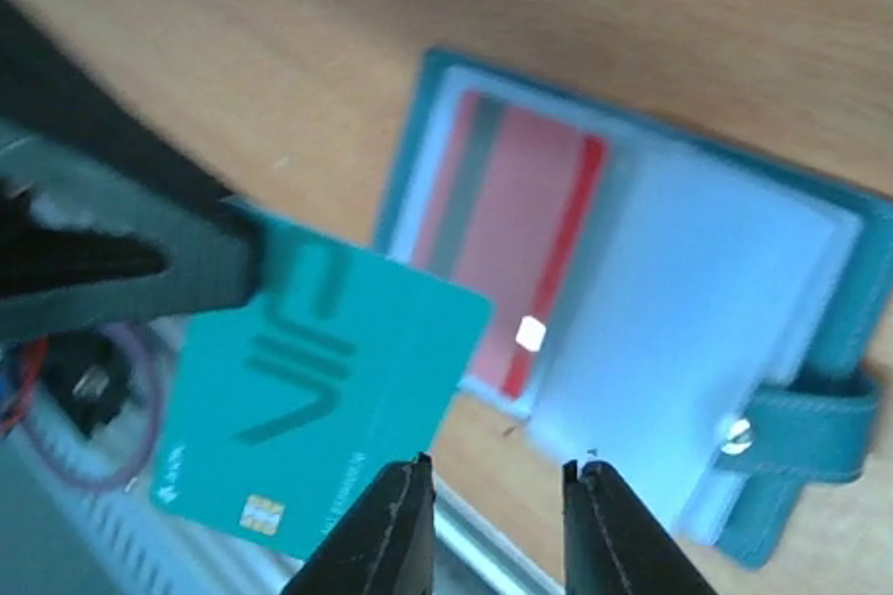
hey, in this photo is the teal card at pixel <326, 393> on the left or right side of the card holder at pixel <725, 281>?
left
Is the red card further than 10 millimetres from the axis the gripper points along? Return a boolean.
true
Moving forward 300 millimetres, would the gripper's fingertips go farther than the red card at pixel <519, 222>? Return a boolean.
true
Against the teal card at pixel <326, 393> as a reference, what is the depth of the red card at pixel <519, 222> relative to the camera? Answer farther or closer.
farther
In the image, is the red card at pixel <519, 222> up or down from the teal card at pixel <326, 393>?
up
